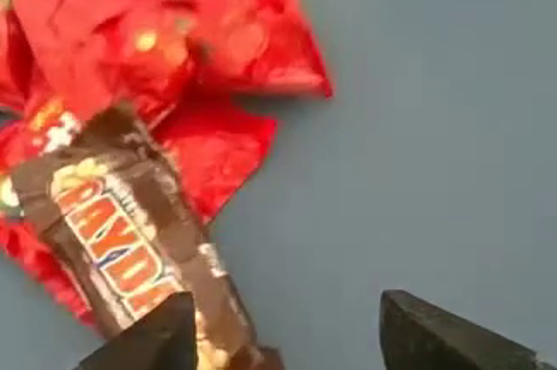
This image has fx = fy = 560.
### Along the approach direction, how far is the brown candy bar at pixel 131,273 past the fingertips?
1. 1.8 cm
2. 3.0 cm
2

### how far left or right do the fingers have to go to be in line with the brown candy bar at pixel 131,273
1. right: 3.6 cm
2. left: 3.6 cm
2

